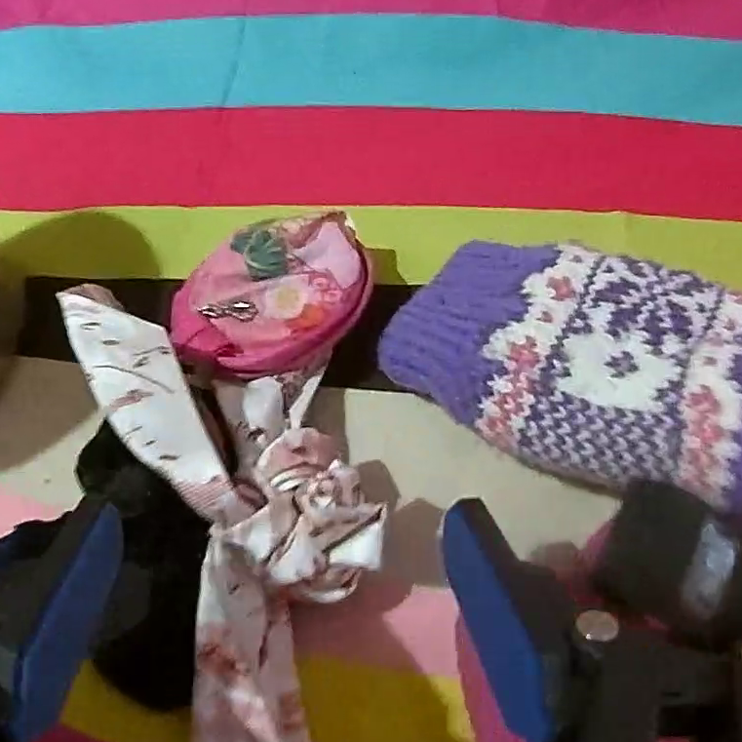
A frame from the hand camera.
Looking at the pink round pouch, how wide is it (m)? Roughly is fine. 0.07
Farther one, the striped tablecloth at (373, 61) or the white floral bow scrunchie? striped tablecloth
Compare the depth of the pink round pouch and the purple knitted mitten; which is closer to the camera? purple knitted mitten
